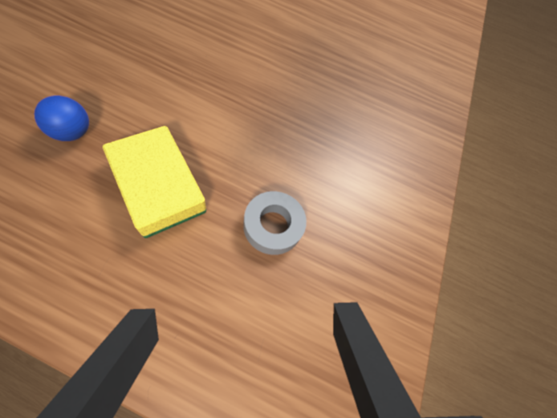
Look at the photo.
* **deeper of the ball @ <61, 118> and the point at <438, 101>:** point at <438, 101>
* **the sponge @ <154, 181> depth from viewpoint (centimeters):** 26.8
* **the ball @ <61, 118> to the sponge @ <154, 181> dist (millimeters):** 111
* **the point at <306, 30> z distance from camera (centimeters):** 45.4
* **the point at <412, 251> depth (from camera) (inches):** 12.3
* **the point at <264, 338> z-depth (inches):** 9.9
